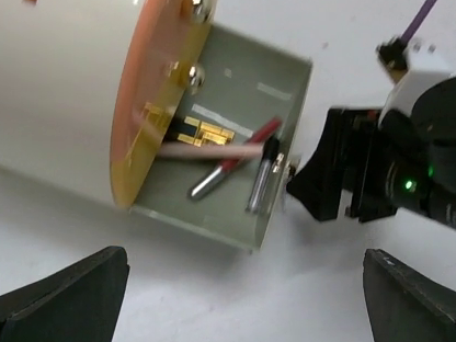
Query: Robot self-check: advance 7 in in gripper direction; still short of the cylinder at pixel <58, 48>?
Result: nope
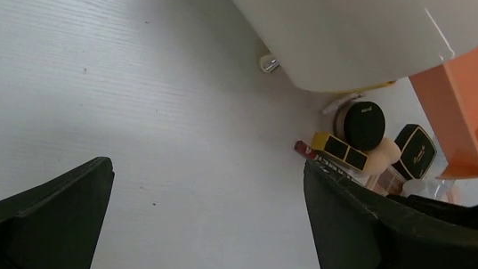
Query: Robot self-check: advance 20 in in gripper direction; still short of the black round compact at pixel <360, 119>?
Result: nope
